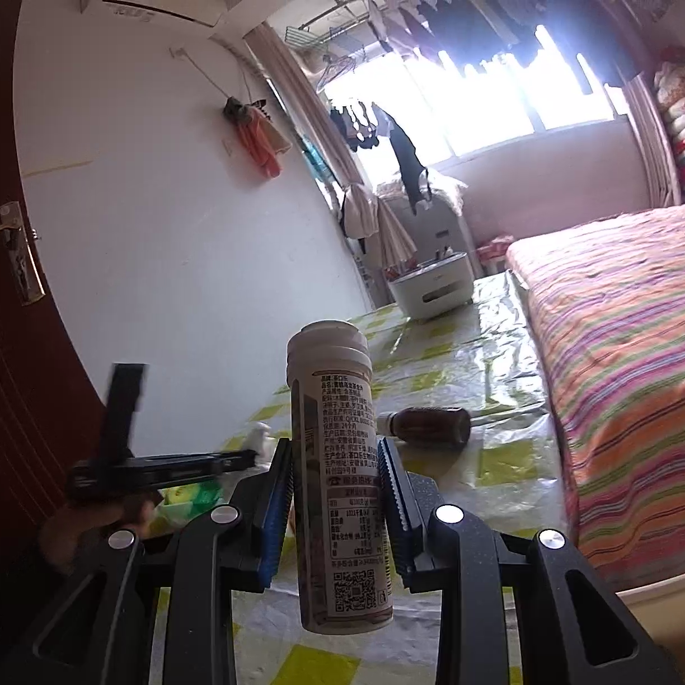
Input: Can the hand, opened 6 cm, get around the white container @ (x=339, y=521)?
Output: yes
